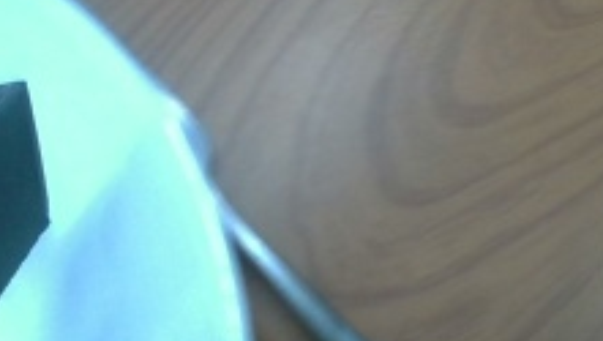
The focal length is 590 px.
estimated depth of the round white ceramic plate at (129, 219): 0.113 metres
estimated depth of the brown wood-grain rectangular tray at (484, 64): 0.163 metres
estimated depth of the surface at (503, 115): 0.159 metres
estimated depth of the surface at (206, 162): 0.145 metres
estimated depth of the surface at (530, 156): 0.156 metres
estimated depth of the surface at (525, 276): 0.146 metres
